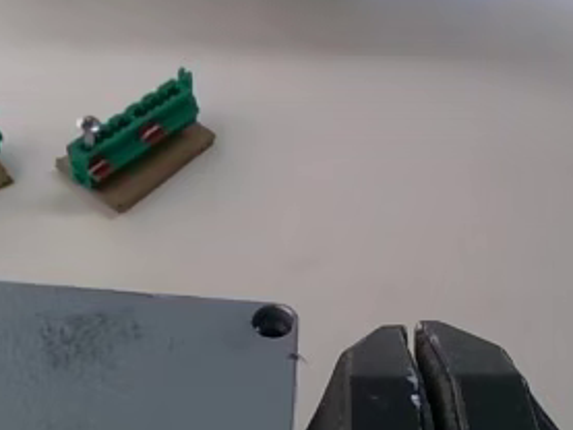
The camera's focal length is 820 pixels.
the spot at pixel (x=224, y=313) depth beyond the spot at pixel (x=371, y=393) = 7.6 cm
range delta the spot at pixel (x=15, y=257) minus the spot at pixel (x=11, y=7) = -7.9 cm
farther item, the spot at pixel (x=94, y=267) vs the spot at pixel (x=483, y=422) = the spot at pixel (x=94, y=267)
